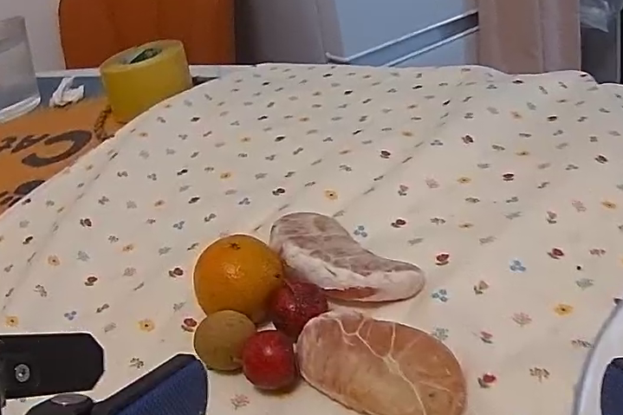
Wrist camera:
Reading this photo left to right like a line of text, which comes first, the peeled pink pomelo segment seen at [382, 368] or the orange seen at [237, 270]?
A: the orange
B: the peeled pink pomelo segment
A

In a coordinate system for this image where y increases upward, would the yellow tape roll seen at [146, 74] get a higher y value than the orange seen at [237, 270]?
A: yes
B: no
A

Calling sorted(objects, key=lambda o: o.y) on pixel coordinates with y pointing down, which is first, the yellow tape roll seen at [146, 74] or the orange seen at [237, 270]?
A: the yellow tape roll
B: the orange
A

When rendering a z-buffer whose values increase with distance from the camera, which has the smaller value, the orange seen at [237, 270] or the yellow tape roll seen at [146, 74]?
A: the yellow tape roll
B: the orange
B

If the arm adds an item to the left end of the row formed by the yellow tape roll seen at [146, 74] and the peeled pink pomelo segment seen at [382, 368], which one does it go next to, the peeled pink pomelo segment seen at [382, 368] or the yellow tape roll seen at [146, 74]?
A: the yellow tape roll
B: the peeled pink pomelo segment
A

